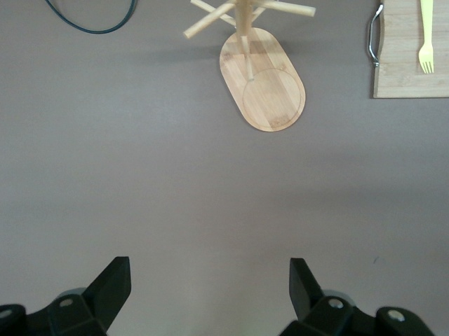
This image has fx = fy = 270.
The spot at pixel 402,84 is 0.016 m above the tabletop.
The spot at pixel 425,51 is 0.020 m above the tabletop.
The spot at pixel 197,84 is 0.000 m above the tabletop.
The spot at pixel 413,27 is 0.017 m above the tabletop.
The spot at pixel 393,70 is 0.017 m above the tabletop.
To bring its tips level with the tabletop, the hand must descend 0.442 m.
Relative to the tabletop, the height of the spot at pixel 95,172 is 0.000 m.
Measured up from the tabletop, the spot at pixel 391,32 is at 0.017 m.
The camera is 0.594 m above the tabletop.
